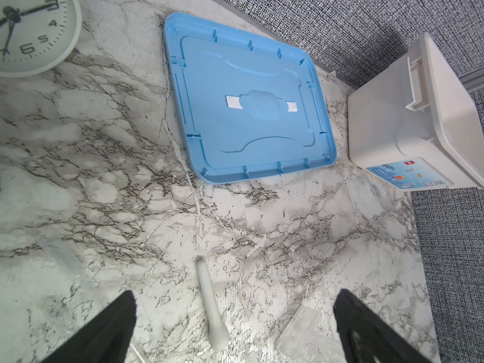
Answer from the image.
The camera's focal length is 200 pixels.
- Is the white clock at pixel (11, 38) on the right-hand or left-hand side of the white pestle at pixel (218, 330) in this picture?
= left
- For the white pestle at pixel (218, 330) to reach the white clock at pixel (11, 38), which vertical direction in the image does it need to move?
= up
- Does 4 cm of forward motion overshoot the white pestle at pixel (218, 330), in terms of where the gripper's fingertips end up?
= No
